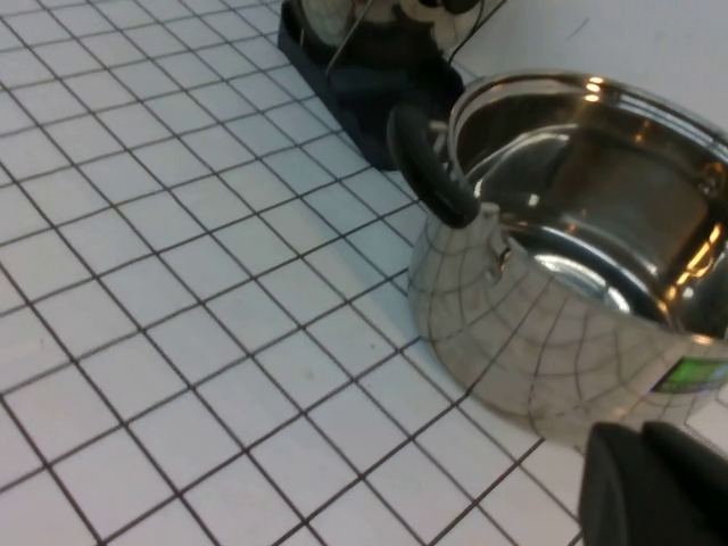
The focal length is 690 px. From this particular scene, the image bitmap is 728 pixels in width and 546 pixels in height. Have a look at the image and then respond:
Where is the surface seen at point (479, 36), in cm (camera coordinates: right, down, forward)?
(11.4, -24.4, 67.4)

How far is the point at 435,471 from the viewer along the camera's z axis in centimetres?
39.2

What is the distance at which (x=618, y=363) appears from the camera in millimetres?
356

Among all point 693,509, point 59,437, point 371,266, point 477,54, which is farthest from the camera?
point 477,54

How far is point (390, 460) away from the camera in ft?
1.279

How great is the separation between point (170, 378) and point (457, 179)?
0.195 meters

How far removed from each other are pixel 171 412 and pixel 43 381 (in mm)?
68

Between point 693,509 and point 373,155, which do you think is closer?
point 693,509

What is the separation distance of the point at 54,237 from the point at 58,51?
0.206 meters

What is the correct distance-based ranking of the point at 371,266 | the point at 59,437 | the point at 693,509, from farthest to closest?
the point at 371,266 > the point at 59,437 > the point at 693,509

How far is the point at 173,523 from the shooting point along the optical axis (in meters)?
0.338

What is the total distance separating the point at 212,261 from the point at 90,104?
178 mm

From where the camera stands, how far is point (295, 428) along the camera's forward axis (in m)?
0.388

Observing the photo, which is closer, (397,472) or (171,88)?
(397,472)

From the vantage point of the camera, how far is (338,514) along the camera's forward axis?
36.2 centimetres

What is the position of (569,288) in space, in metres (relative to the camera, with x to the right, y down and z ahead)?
(0.099, 0.000, 0.329)

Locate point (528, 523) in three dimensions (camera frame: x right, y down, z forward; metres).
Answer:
(0.092, 0.131, 0.385)

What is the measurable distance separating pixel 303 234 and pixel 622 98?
0.766 feet

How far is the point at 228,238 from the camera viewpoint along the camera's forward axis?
47.0 cm

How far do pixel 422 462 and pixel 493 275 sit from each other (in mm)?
116

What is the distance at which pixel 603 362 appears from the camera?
0.358m

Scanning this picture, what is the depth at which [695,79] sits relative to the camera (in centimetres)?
55.1

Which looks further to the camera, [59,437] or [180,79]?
[180,79]
